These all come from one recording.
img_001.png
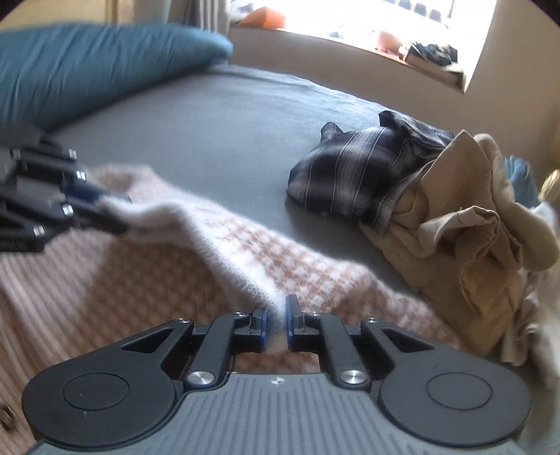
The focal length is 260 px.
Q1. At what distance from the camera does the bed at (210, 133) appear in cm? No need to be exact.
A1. 41

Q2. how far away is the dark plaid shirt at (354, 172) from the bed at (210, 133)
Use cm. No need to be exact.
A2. 26

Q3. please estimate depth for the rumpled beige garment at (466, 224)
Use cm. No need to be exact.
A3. 17

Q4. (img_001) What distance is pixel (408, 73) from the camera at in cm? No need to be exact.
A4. 104

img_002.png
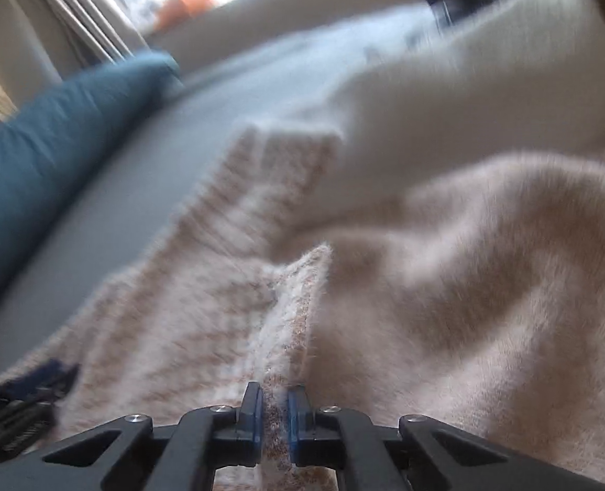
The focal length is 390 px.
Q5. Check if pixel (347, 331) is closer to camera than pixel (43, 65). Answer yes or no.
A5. yes

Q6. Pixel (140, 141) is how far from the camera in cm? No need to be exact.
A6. 66

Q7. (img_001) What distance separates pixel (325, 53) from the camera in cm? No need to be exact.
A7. 113

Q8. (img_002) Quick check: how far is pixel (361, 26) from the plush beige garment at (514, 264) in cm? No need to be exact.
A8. 66

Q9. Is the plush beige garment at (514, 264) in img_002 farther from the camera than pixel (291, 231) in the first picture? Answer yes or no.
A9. no

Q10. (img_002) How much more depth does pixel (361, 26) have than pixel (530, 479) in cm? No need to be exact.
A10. 60

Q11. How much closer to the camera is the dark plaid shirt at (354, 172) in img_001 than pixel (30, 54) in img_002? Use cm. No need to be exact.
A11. 86

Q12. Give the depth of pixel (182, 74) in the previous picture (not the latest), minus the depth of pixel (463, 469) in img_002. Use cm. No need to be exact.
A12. 56

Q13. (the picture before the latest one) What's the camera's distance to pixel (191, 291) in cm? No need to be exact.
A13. 16

